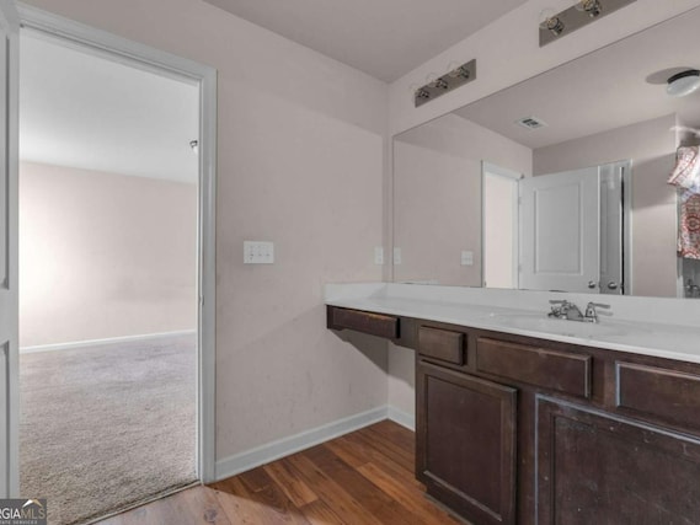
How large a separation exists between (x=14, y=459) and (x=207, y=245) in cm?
100

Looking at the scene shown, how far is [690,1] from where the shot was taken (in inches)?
48.5

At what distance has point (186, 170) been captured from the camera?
4.82m

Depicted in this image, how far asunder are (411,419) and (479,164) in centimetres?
165

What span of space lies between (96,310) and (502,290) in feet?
17.0

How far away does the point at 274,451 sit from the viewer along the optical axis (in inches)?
77.5

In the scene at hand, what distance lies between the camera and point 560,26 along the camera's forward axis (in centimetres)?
154

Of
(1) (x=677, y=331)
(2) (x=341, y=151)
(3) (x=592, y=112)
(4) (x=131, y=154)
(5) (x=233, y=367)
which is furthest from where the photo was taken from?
(4) (x=131, y=154)

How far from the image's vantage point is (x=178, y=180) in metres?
5.35

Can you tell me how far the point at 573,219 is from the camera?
1617 mm

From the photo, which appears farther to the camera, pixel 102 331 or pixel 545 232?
pixel 102 331

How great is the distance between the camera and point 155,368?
3738 mm

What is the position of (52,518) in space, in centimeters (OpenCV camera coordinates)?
(-122, 105, 151)

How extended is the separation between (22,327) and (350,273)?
176 inches

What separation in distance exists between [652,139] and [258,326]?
197 cm

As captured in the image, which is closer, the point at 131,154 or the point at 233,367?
the point at 233,367

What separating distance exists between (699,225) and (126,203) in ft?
19.0

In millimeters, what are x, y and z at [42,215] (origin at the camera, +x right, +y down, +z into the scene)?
(-3725, -567, 4458)

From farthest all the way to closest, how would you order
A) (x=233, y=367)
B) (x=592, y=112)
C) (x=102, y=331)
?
1. (x=102, y=331)
2. (x=233, y=367)
3. (x=592, y=112)

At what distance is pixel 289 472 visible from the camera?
184cm

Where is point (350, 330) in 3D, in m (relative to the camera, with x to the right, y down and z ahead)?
(0.00, 0.40, 2.13)

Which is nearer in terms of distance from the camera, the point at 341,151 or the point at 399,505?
the point at 399,505

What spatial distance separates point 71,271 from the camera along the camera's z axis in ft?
15.3
